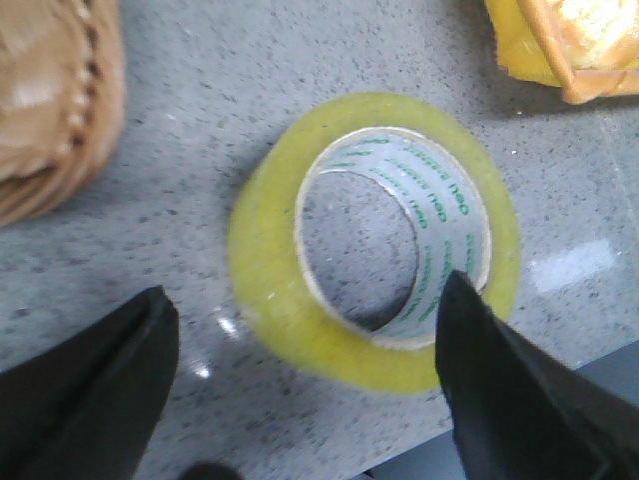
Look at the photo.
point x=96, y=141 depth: 13.1 centimetres
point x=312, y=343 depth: 15.6 centimetres
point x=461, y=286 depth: 10.9 centimetres
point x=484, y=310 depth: 9.7 centimetres
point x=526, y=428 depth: 7.8 centimetres
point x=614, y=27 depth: 24.2 centimetres
